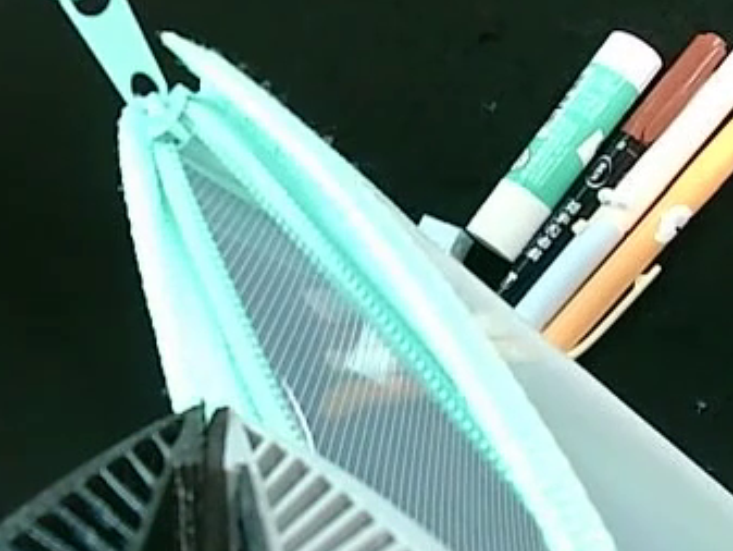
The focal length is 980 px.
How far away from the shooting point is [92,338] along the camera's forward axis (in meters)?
0.371

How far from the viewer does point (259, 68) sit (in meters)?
0.368

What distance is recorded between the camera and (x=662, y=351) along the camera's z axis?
314mm

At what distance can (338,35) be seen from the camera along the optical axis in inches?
14.14

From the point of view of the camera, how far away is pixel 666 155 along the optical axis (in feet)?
1.051

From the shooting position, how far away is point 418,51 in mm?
350

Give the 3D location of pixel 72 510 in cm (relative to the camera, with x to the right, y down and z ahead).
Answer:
(-3.3, 2.6, 10.7)

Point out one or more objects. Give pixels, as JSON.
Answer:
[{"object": "mint mesh pouch", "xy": [436, 467]}, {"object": "green-and-white marker", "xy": [564, 151]}]

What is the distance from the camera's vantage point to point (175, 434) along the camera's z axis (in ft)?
0.429

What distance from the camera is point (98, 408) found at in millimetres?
366

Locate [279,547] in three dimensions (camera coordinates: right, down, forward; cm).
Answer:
(-0.9, 3.0, 10.6)
